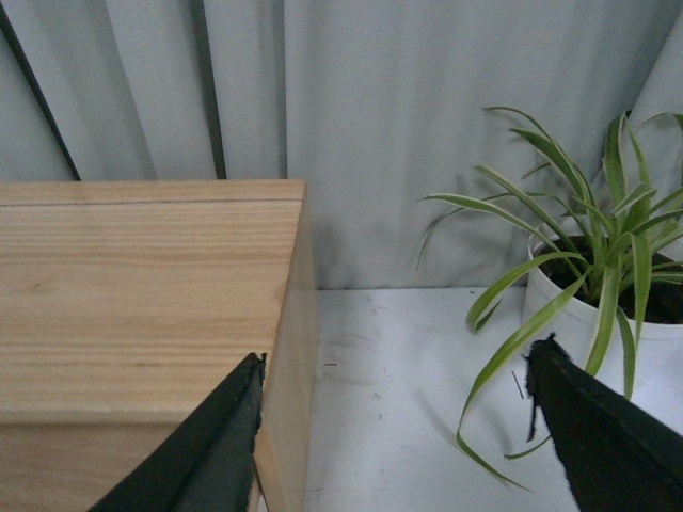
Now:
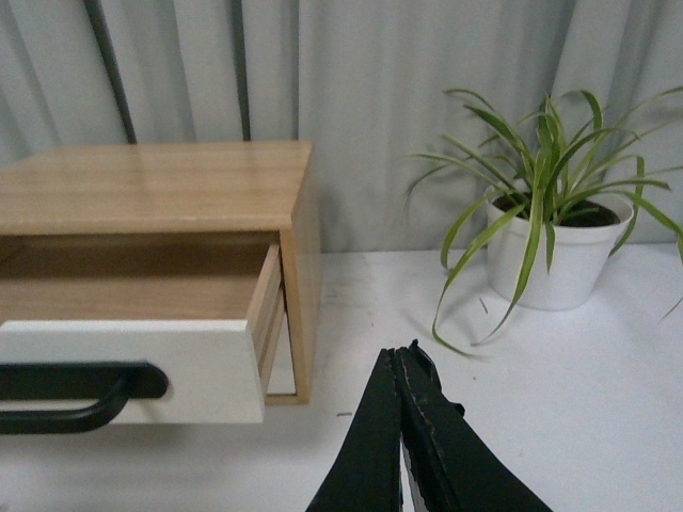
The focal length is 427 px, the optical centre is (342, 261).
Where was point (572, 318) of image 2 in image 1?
hidden
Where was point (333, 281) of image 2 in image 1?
[332, 338]
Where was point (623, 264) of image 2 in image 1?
out of view
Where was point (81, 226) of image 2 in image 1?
out of view
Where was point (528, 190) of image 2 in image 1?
[581, 235]
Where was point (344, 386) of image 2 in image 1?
out of view
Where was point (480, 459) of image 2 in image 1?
on the gripper
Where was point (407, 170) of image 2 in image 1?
[427, 204]
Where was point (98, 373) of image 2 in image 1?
out of view
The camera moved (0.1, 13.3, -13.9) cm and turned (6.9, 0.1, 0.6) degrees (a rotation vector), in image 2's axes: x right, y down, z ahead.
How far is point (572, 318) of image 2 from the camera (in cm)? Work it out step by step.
In image 1: hidden, so can't triangulate
Depth ≈ 56.9 cm
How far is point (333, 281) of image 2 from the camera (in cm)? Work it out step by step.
In image 1: (332, 338)
Lens distortion: small
Corrected for the turn = (332, 338) rotated by (-6.9, -0.1, -0.6) degrees = (332, 393)
Shift in y = 393 − 281 = 112 px
Pixels from centre = 393 − 261 = 132 px
Depth = (focal length × move down − pixels from centre × move ahead) / shift = (427 × 13.3 − 132 × (-13.9)) / 112 = (5679.1 − (-1834.8)) / 112 = 7513.9 / 112 = 67.1 cm
